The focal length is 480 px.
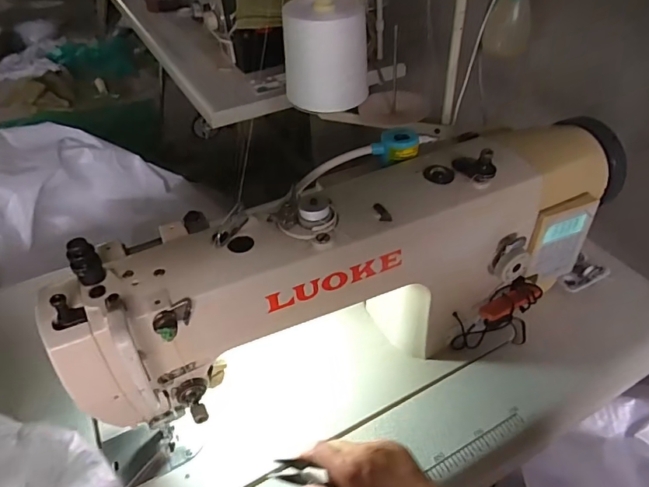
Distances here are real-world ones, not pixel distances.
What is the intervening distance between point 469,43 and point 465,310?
1.440 ft

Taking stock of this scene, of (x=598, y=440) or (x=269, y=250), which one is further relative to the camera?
(x=598, y=440)

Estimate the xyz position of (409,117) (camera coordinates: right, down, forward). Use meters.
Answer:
(0.154, -0.227, 0.852)

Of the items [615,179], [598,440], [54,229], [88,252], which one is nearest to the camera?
[88,252]

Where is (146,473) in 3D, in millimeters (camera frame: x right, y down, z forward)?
(-176, 228, 486)

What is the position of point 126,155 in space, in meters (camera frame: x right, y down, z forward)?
(-0.488, -0.216, 1.213)

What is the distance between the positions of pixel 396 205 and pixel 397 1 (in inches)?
39.62

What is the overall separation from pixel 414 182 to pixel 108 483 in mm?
403

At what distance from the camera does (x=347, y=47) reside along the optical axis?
80.4 centimetres

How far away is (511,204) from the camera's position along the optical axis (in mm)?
464

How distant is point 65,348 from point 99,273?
56mm

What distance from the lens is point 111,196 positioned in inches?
47.86

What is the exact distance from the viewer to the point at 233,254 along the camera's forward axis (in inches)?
15.06

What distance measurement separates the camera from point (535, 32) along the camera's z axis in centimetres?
92.9

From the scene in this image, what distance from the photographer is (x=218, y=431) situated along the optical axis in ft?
1.700

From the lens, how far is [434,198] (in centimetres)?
43.6

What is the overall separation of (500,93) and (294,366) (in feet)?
2.601

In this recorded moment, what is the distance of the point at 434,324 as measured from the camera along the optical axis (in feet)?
1.705

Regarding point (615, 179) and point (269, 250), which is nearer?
point (269, 250)

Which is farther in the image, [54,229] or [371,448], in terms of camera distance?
[54,229]

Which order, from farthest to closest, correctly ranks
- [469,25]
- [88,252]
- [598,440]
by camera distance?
[469,25]
[598,440]
[88,252]

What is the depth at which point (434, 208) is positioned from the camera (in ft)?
1.396

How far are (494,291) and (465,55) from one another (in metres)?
0.411
